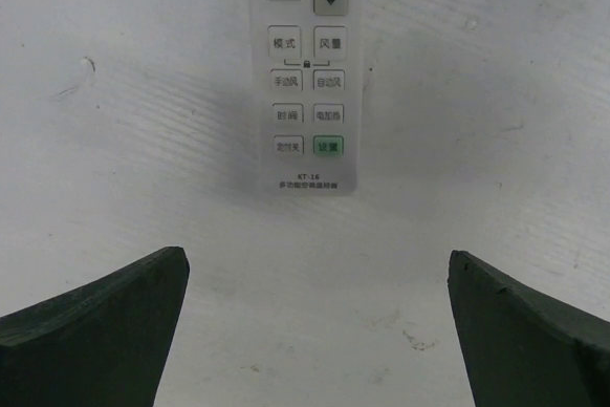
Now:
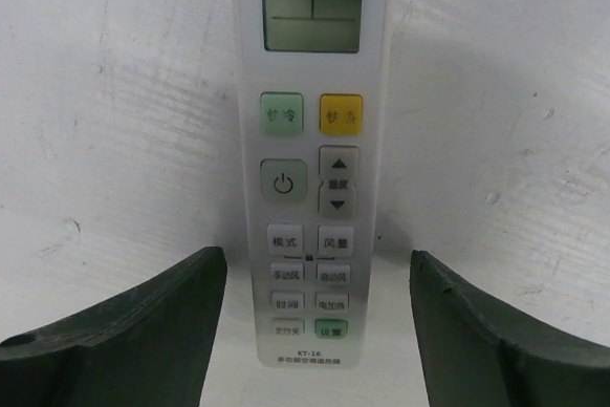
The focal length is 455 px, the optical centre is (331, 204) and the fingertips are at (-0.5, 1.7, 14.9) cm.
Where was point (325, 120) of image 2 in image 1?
out of view
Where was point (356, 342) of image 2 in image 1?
[352, 159]
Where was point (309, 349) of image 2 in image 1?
[308, 172]
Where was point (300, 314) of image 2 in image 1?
[299, 128]
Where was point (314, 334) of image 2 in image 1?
[313, 152]
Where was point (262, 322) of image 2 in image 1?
[265, 140]
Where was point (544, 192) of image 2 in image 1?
[519, 16]
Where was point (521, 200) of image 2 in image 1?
[498, 25]
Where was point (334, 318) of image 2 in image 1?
[331, 134]
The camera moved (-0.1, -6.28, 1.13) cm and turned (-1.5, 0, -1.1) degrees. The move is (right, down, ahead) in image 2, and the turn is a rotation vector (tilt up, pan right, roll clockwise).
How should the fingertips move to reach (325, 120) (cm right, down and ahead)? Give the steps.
In image 1: out of view, so can't triangulate
Depth by eye ≈ 10.7 cm
Right of the camera = (x - centre x) * depth / focal length = (325 - 331) * 10.7 / 455 = -0.1 cm
Down from the camera = (y - centre y) * depth / focal length = (120 - 204) * 10.7 / 455 = -2.0 cm
From the fingertips = (right, down, depth) - fingertips = (-0.1, -2.0, 10.7) - (-0.5, 1.7, 14.9) = (0.4, -3.7, -4.2) cm
If I closed now, would that point be between the fingertips? no
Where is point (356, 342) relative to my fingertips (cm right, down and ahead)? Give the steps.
In image 1: (352, 159)
Lens distortion: small
Corrected for the turn = (352, 159) rotated by (1.5, 0, 1.1) degrees = (353, 147)
Disparity in y = 147 - 342 = -195 px
Pixels from centre = 147 - 204 = -57 px
Depth = (focal length * move down - pixels from centre * move ahead) / disparity = (455 * (-6.28) - (-57) * 1.13) / (-195) = (-2857.4 - (-64.41)) / (-195) = -2792.99 / (-195) = 14.3 cm
Right of the camera = (x - centre x) * depth / focal length = (356 - 331) * 14.3 / 455 = 0.8 cm
Down from the camera = (y - centre y) * depth / focal length = (342 - 204) * 14.3 / 455 = 4.3 cm
From the fingertips = (right, down, depth) - fingertips = (0.8, 4.3, 14.3) - (-0.5, 1.7, 14.9) = (1.3, 2.6, -0.6) cm
If I closed now, would that point be between the fingertips? maybe
